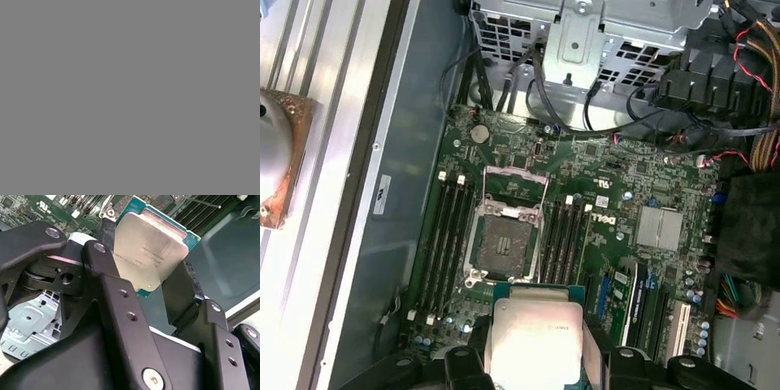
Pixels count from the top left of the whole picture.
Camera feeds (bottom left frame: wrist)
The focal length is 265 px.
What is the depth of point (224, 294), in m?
0.262
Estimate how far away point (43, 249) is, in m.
0.093
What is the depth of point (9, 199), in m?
0.334
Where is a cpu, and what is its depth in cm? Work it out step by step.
Position in the image: (152, 250)
Edge pixels: (115, 228), (174, 268)
Apparent size = sqrt((174 - 115)^2 + (268 - 228)^2) = 71 px
Actual size ≈ 4.1 cm
Depth = focal length * actual size / apparent size = 265 * 4.1 / 71 = 15.3 cm
